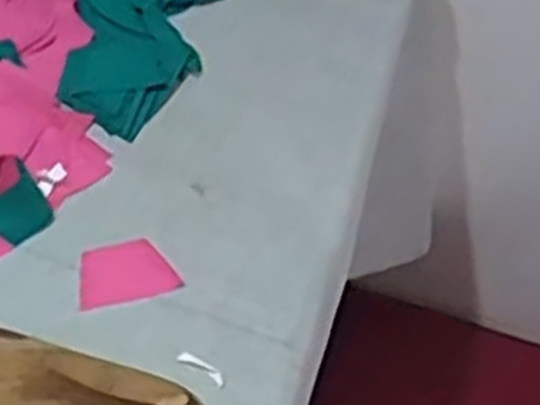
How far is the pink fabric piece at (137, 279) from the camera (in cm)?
79.5
